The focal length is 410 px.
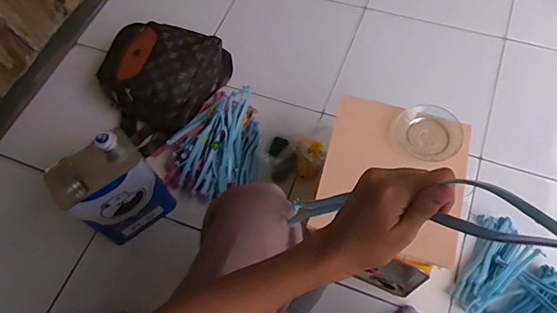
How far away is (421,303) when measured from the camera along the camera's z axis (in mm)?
826

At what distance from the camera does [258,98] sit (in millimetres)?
1053

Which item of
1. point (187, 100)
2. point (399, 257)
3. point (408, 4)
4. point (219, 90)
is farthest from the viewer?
point (408, 4)

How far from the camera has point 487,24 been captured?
114.1 centimetres

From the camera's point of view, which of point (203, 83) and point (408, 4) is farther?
point (408, 4)

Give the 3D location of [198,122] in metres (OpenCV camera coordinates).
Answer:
(-0.187, -0.078, 0.963)

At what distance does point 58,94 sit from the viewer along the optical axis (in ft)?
3.799

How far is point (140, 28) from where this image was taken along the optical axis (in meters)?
1.002

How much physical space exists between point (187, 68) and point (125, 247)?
43.6cm

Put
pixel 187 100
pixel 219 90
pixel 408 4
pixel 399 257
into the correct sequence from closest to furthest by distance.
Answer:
pixel 399 257, pixel 187 100, pixel 219 90, pixel 408 4

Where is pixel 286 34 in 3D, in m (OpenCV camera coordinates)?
(0.023, -0.360, 1.216)

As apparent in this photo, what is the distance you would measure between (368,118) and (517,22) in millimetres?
681

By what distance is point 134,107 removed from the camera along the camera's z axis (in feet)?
3.318

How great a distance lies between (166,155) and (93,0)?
0.578m

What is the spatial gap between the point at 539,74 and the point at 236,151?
0.819 metres

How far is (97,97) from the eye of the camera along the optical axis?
123.9 centimetres

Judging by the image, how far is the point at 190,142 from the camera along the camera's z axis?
0.949m

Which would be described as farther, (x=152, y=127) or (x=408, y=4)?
(x=408, y=4)

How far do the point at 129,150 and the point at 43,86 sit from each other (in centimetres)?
50.6

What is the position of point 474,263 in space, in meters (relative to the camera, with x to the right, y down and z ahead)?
(0.401, 0.218, 0.842)

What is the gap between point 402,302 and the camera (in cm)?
82.5

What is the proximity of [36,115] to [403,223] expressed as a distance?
1118 mm

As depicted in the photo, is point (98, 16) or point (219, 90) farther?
point (98, 16)
